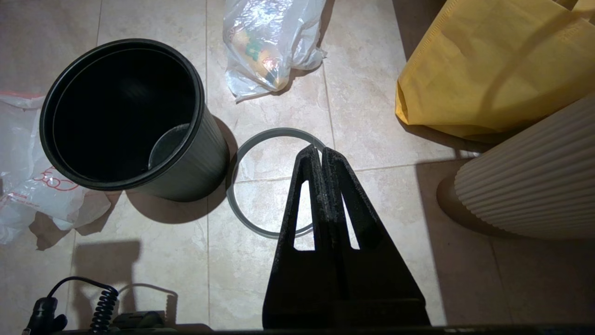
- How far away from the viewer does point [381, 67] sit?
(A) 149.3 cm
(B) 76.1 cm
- B
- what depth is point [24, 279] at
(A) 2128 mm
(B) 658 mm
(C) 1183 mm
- B
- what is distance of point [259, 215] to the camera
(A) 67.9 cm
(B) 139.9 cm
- A
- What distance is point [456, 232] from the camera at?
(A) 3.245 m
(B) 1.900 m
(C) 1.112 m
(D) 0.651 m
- D
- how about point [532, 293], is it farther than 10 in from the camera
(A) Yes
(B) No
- A
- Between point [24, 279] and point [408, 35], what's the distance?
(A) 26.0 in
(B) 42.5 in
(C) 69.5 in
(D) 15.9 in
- B
